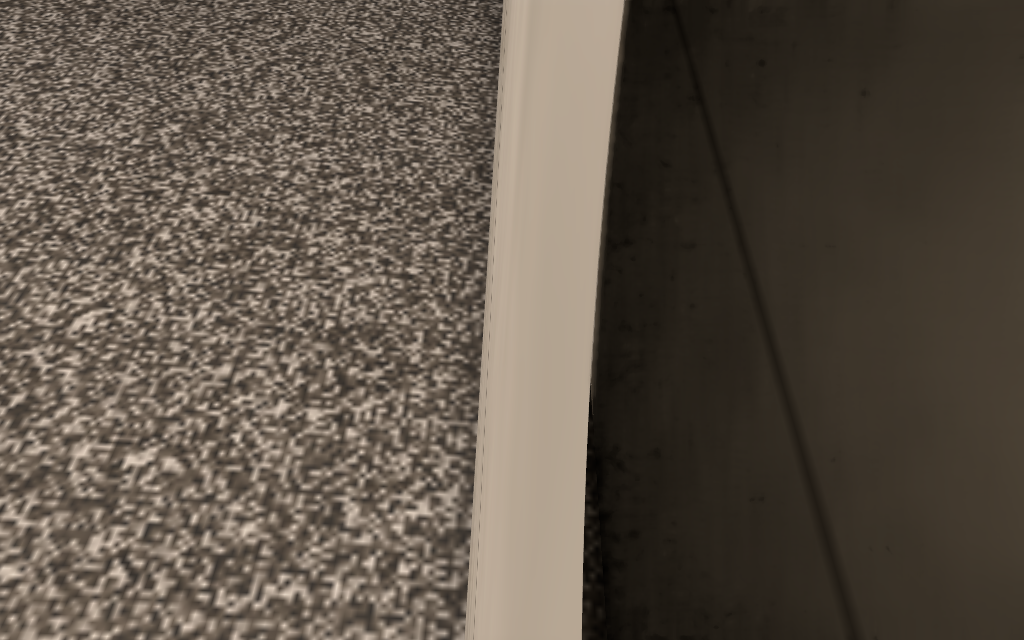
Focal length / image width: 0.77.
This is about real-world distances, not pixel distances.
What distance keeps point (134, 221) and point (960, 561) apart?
671 millimetres

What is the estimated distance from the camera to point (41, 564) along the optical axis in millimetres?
452

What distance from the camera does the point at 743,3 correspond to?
272 millimetres

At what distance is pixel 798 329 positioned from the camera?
20.7 centimetres

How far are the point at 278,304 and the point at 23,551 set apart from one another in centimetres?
23.4

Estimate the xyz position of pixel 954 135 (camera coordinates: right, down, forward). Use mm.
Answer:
(80, -33, 143)

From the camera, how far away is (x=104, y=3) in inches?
36.60

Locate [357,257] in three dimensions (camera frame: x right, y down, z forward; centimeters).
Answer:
(-12.7, -5.1, 65.4)

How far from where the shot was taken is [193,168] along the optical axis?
72.1 centimetres

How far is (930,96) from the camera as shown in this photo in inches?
5.96

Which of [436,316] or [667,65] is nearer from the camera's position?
[667,65]

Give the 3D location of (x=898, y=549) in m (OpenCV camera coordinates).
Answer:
(0.074, 0.044, 0.152)

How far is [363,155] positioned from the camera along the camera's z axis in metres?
0.755

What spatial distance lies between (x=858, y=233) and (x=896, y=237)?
0.66 inches

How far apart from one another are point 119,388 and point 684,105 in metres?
0.420

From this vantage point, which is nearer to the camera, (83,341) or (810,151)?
(810,151)

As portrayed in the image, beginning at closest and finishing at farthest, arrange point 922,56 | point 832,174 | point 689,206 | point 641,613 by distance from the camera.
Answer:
point 922,56, point 832,174, point 689,206, point 641,613

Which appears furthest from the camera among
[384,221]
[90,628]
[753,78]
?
[384,221]

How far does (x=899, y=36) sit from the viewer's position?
16.5 cm

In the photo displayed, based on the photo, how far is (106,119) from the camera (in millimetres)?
765

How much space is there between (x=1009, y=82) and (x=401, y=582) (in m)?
0.409

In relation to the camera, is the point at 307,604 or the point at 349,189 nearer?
the point at 307,604

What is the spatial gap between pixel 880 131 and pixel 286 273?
0.531m
